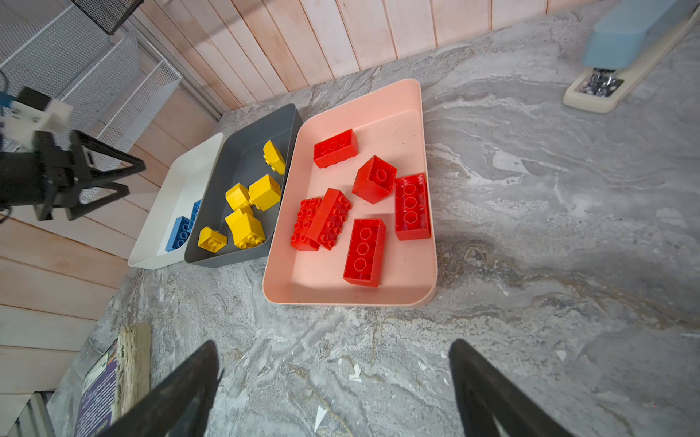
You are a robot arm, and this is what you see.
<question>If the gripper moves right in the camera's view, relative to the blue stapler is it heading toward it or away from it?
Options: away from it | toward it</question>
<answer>toward it</answer>
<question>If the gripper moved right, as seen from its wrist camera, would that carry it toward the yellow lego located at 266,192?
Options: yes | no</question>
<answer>no</answer>
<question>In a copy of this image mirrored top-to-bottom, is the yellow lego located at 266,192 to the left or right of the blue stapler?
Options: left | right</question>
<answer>left</answer>
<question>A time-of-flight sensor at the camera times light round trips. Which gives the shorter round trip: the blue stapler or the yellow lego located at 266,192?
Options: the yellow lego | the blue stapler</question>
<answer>the blue stapler</answer>
